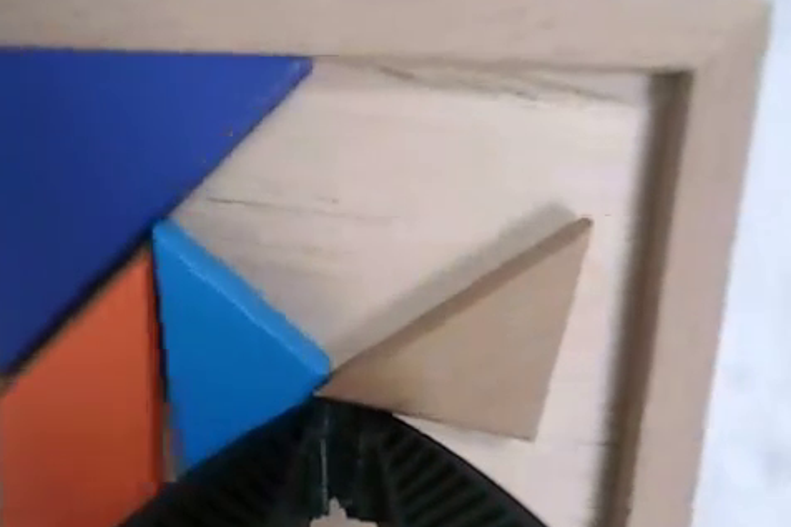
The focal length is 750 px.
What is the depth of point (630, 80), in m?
0.114
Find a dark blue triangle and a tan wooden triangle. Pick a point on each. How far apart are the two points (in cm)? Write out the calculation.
Dark blue triangle: at (85, 165), depth ≈ 11.6 cm
Tan wooden triangle: at (482, 348), depth ≈ 12.1 cm
Gap in the image plane ≈ 6.8 cm
Depth gap = 12.1 − 11.6 = 0.5 cm
Straight-line distance = √(gap in the image plane² + depth gap²) = √(6.8² + 0.5²) = 6.8 cm
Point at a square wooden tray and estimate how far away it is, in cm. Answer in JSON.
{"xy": [715, 315], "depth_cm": 11.9}
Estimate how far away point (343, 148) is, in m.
0.118
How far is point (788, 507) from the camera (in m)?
0.128
